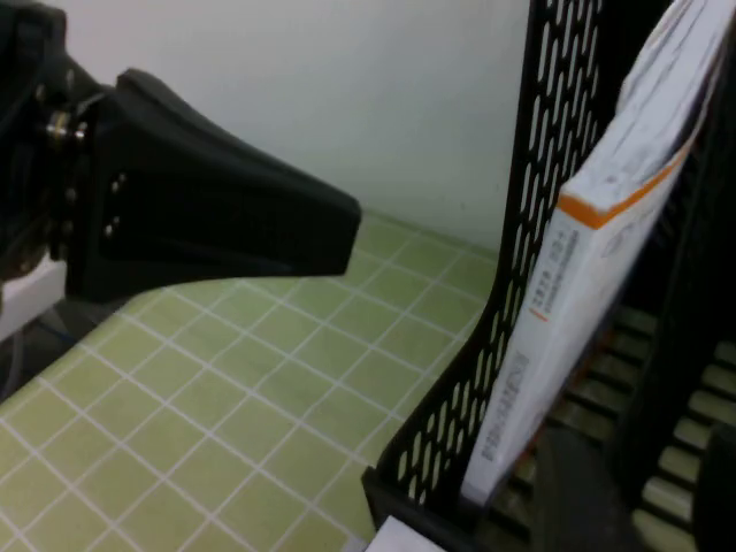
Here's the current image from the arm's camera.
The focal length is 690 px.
From this vantage point, how far off is the point at (99, 23) in inches?
28.7 inches
The point at (184, 536) or the point at (409, 120): which one is nearer the camera?
The point at (184, 536)
Less than 9 inches between the lens and the point at (221, 514)? True or false?
False
The point at (331, 58) is how far from the camera in inches?
23.0 inches
Let me know the depth of the point at (420, 89). In inches, please.
21.8 inches
Where along the depth axis is the point at (450, 536), counting from the camera in inches?
11.2 inches
